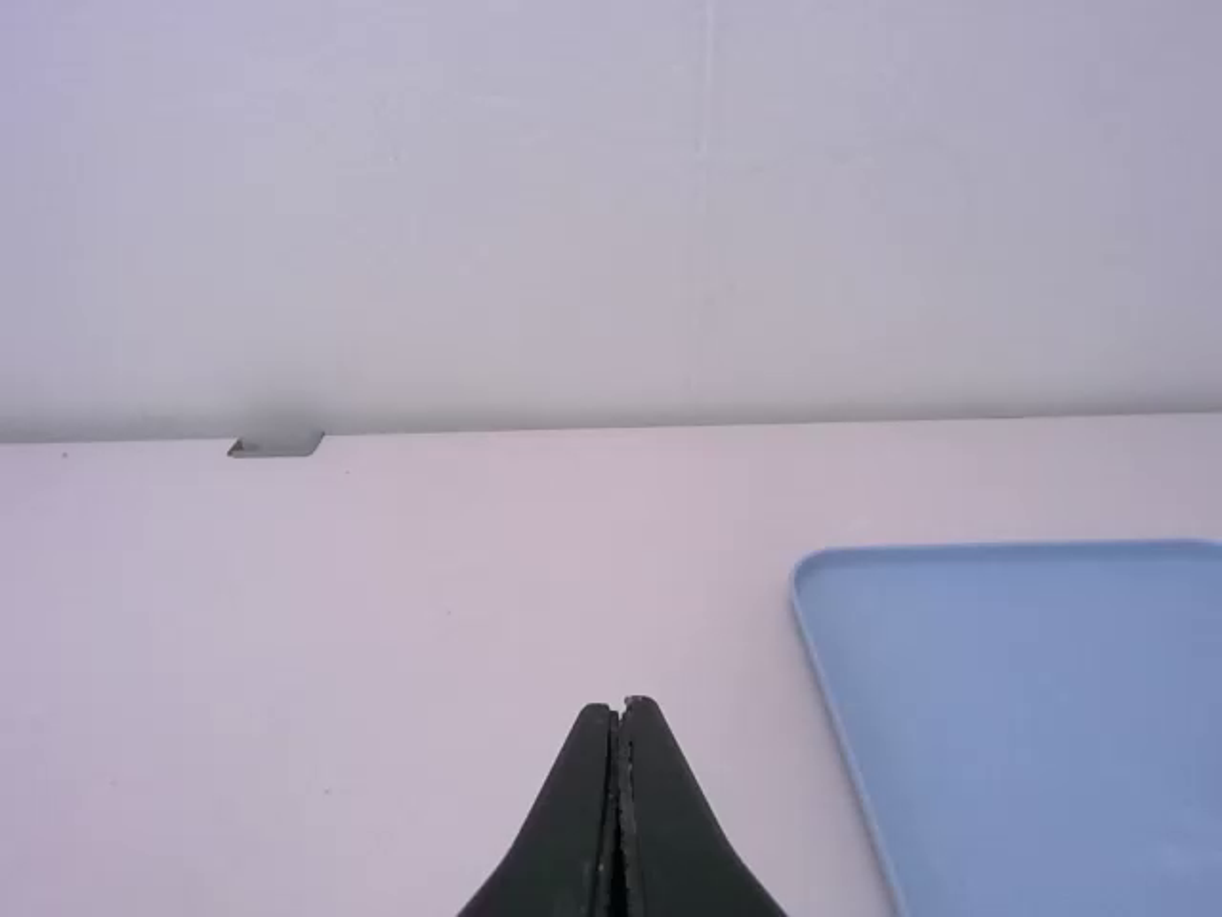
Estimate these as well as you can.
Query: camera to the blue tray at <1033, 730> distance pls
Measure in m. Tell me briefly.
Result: The blue tray at <1033, 730> is at a depth of 0.323m.
